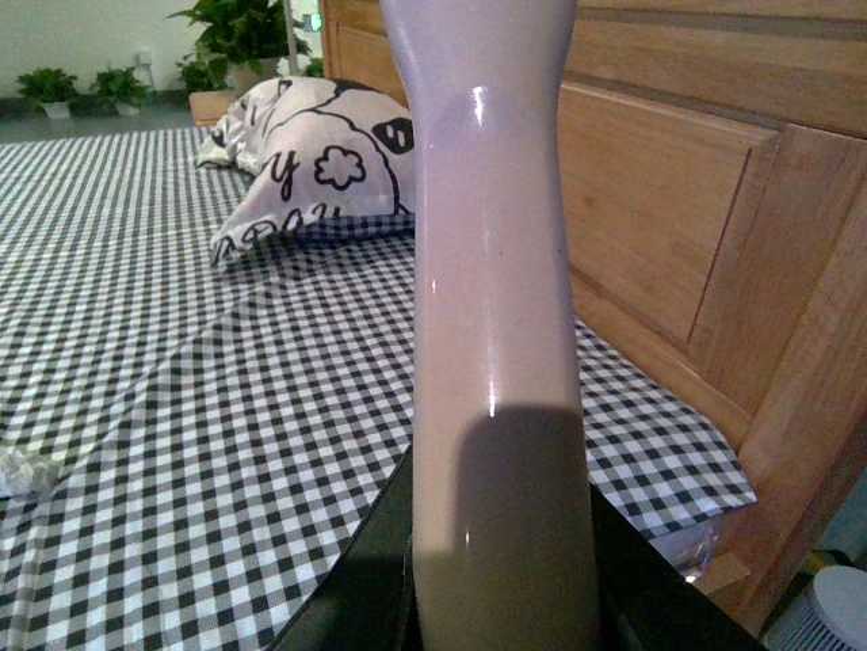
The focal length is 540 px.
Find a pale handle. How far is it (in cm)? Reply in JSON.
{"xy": [495, 204], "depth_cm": 8.2}
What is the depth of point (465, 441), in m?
0.07
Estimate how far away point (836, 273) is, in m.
0.36
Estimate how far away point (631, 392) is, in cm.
51.5
